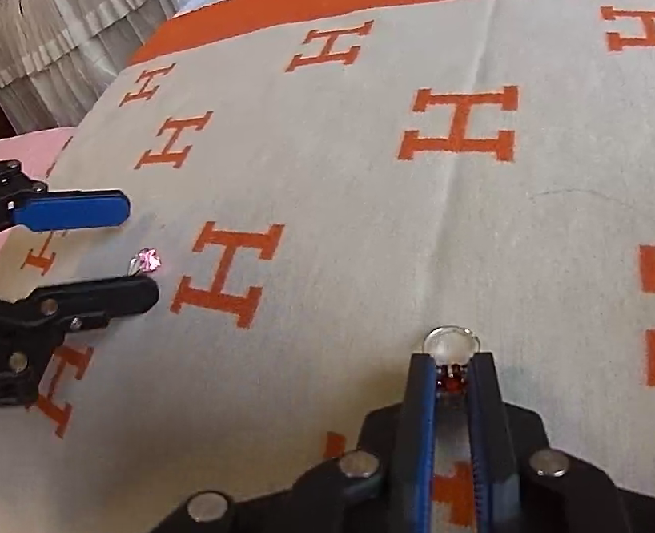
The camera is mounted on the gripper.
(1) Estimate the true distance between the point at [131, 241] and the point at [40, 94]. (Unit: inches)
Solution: about 69.5 in
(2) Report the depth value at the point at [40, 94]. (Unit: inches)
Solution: about 60.8 in
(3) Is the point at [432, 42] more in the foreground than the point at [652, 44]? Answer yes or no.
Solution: no
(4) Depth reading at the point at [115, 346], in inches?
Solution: about 7.9 in
